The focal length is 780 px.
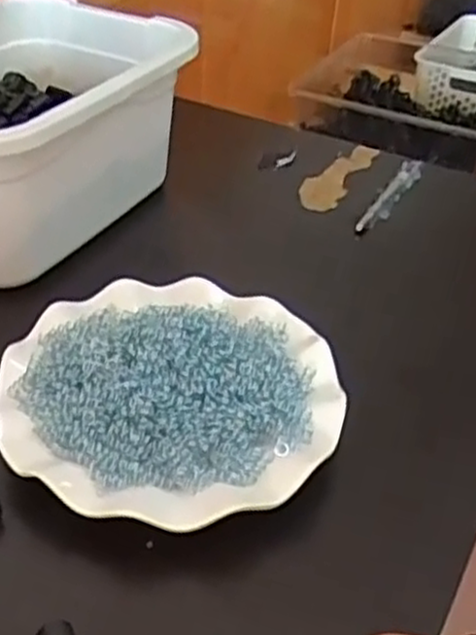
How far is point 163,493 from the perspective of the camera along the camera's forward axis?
1.233 ft

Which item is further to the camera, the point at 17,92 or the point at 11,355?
the point at 17,92

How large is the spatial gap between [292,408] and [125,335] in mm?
105

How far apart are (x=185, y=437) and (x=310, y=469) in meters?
0.065

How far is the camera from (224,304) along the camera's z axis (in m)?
0.488

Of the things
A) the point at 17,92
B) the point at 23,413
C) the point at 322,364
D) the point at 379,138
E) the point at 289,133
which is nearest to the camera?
the point at 23,413

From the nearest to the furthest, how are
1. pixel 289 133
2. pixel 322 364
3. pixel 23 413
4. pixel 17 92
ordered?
pixel 23 413
pixel 322 364
pixel 17 92
pixel 289 133

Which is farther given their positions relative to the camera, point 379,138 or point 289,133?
point 379,138

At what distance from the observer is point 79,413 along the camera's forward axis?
398 mm

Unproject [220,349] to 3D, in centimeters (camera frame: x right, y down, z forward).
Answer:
(-1.1, 1.8, 43.8)

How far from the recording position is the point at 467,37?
1.372 m

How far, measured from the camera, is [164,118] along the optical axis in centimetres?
59.6

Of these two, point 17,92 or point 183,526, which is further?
point 17,92

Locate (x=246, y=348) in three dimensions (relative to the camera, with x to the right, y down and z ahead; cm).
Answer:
(0.4, 1.8, 44.1)

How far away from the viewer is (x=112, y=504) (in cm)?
36.4

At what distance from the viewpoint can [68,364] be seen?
16.73 inches

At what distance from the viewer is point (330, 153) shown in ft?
2.274

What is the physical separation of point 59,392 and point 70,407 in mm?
13

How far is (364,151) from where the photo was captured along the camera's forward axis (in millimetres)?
694

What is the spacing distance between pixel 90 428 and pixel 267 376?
3.96 inches

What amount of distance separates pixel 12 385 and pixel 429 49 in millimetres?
985

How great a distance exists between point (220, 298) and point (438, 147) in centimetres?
72.8

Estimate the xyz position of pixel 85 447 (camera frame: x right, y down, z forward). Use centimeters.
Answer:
(-7.7, 6.6, 38.5)
